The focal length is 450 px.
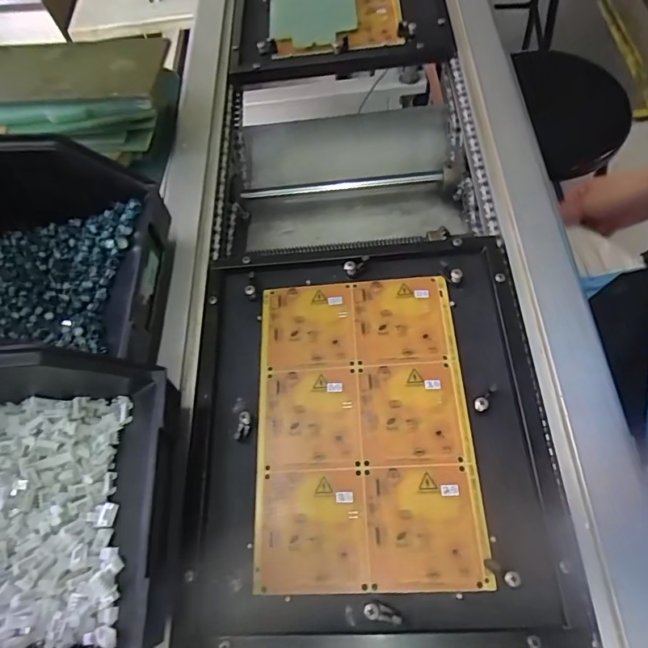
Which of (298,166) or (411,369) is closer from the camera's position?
(411,369)

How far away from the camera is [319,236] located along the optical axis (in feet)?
1.701

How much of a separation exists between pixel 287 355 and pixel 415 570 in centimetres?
16.4

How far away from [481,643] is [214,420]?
0.217 meters

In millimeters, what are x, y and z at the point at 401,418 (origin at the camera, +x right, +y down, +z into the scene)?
(54, 65, 309)

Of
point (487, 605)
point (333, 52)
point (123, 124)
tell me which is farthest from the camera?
point (333, 52)

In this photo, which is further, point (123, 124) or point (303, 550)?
point (123, 124)

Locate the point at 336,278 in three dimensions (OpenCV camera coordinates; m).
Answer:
(0.010, -0.037, 0.363)

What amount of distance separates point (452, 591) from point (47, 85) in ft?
1.622

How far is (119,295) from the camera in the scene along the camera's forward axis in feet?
1.080

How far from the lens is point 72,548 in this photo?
252 millimetres

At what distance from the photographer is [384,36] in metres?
0.486

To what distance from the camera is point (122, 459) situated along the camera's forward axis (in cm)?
28.5

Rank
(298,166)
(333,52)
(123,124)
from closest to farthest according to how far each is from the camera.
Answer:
(123,124), (333,52), (298,166)

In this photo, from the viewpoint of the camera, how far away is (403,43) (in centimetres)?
48.6

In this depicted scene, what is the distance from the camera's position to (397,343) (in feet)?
1.094

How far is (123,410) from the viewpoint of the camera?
29.1 cm

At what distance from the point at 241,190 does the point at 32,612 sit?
0.417m

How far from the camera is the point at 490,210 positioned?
0.384 meters

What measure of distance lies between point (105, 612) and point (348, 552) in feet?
0.448

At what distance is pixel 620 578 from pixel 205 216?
0.382m

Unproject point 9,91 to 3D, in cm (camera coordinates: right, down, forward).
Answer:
(-27.5, -20.3, 39.3)

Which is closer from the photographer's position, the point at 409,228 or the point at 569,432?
the point at 569,432
